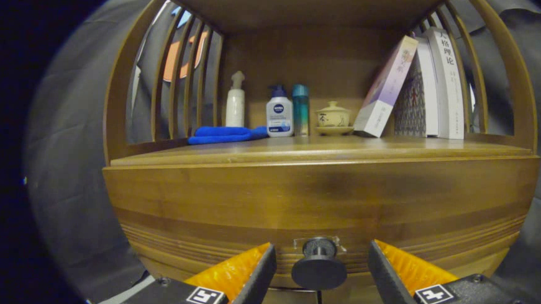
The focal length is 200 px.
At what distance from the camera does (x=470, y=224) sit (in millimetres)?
99

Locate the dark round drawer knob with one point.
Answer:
[319,262]

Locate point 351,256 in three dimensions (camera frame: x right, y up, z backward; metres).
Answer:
(0.060, -0.097, -0.130)

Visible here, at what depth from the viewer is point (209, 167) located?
0.151m

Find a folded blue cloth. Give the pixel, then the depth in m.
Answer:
[222, 135], 0.382 m

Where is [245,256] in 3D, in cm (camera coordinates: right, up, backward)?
(-2.2, -7.9, -11.8)

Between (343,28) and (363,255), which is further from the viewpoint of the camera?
(343,28)

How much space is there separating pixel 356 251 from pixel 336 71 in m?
0.474

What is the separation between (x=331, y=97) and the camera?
18.27 inches

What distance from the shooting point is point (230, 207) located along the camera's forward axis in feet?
0.494

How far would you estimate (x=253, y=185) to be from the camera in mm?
144

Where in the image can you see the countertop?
(317, 150)

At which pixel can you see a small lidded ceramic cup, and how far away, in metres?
(333, 116), 0.384 metres

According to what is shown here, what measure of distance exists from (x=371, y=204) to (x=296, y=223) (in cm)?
5.8

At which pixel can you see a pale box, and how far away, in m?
(387, 87), 0.268 m

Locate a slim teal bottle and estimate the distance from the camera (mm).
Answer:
(301,110), 458 mm

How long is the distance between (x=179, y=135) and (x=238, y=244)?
29.9 cm

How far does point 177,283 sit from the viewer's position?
2.73 inches

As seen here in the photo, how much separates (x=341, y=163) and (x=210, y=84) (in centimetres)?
46.3

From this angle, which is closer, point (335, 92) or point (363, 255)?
point (363, 255)

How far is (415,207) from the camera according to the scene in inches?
4.52

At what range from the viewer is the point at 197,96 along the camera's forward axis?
0.431 meters

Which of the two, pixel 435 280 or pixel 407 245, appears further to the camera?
pixel 407 245
